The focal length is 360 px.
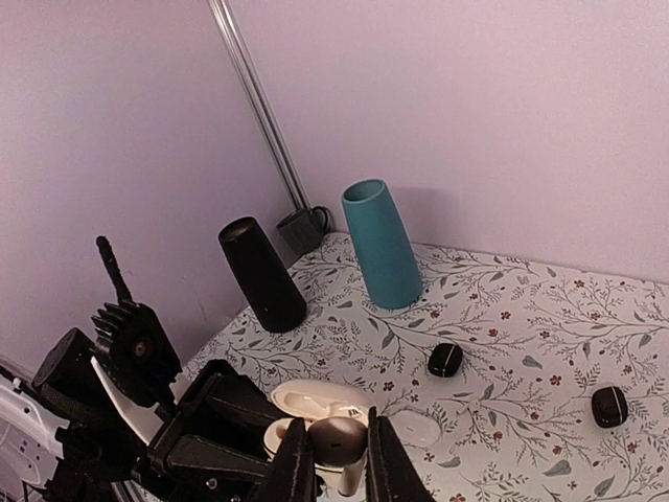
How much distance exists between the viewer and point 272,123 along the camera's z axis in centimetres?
79.8

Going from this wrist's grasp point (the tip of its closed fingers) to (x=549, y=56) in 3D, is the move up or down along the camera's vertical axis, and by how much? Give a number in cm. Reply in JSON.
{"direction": "up", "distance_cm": 30.7}

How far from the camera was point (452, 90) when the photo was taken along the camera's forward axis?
49.5 cm

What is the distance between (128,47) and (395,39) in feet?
1.662

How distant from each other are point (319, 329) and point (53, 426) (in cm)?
46.9

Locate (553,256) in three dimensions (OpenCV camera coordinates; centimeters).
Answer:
(38.0, 1.4, 54.5)

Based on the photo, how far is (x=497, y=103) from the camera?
18.16 inches

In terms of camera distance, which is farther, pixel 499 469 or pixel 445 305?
pixel 445 305

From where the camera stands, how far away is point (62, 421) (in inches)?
8.45

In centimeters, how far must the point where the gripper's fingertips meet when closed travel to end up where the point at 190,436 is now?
11.5

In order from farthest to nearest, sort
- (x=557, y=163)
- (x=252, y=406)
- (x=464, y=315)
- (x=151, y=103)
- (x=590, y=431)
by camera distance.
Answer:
(x=151, y=103) > (x=464, y=315) > (x=557, y=163) > (x=590, y=431) > (x=252, y=406)

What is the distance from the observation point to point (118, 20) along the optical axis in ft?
1.668

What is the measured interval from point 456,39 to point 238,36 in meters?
0.494

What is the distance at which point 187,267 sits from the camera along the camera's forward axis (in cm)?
71.9

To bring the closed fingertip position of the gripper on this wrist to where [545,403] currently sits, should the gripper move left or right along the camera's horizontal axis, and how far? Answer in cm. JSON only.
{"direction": "right", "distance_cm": 26.2}

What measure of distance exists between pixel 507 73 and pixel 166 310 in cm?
75.8

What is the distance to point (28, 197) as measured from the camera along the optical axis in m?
0.457

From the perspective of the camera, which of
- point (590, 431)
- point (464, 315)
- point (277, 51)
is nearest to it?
point (590, 431)

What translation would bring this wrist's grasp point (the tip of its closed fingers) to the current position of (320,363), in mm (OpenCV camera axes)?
(-27, 135, 470)

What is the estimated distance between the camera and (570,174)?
44.6 centimetres

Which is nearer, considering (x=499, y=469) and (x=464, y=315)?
(x=499, y=469)

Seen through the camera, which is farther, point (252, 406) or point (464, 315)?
point (464, 315)

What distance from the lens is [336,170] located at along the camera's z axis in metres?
0.772

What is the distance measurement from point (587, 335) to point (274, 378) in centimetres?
49.8

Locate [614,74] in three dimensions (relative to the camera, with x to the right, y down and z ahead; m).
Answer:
(0.355, -0.222, 0.321)

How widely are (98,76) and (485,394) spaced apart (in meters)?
0.827

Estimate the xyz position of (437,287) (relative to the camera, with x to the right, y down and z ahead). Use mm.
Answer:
(182, 68, 619)
